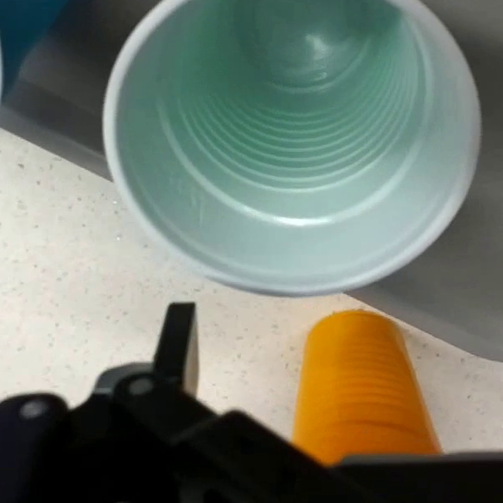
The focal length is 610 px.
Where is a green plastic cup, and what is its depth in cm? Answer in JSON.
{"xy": [294, 115], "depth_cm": 24.0}
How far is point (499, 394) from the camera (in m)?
0.374
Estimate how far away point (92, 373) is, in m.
0.394
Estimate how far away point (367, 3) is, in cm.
23.6
